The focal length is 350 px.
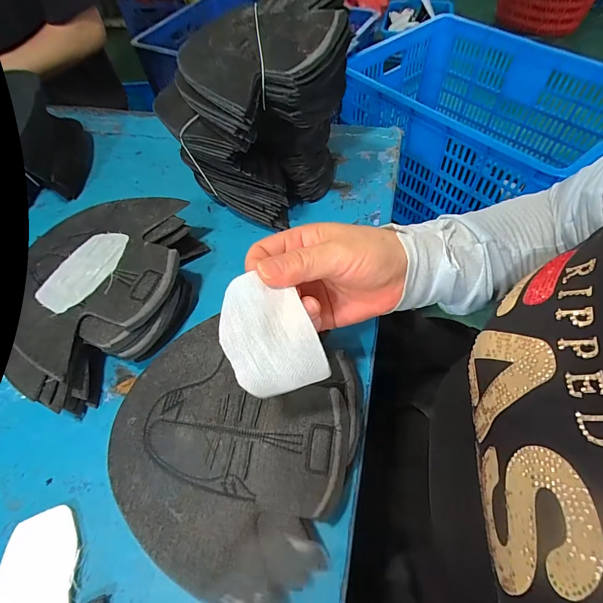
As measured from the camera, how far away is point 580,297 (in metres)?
0.170

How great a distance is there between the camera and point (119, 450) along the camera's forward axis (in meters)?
0.268

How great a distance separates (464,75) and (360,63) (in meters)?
0.393

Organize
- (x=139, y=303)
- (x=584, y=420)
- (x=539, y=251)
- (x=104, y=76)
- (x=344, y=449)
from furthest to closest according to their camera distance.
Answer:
(x=104, y=76) > (x=139, y=303) > (x=539, y=251) > (x=344, y=449) > (x=584, y=420)

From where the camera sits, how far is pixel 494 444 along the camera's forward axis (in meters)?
0.181

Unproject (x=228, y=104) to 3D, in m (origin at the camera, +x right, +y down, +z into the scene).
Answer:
(-0.061, -0.164, 0.293)

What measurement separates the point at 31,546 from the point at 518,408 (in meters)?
0.336

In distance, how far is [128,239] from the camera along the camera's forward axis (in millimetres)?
360

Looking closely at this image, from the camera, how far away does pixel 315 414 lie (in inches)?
10.45

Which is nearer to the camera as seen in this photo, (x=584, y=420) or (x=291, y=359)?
(x=584, y=420)

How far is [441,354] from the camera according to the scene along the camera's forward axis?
0.432 metres

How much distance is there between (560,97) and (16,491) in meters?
1.339

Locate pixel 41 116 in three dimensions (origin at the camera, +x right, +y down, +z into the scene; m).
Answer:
(-0.357, -0.254, 0.483)

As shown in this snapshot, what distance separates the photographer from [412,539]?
33.4cm

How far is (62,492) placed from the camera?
280mm

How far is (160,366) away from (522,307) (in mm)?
270

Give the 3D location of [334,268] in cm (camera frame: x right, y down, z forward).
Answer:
(2.0, -2.1, 22.0)

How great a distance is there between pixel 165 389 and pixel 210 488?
3.43 inches

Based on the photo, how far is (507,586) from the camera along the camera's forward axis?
15.6cm

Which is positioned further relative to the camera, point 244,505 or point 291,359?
point 244,505

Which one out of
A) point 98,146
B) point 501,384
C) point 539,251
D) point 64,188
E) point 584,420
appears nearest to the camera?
point 584,420

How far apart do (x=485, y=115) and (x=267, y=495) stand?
49.96 inches

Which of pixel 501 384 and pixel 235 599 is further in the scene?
pixel 235 599
